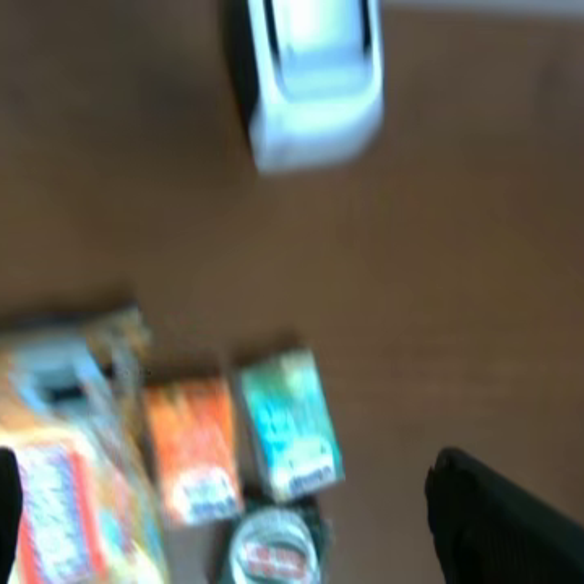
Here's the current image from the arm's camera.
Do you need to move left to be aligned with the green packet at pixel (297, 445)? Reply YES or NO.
NO
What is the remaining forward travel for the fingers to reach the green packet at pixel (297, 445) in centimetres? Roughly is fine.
18 centimeters forward.
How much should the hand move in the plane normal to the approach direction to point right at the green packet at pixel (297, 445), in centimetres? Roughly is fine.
5 centimeters right / 16 centimeters down.
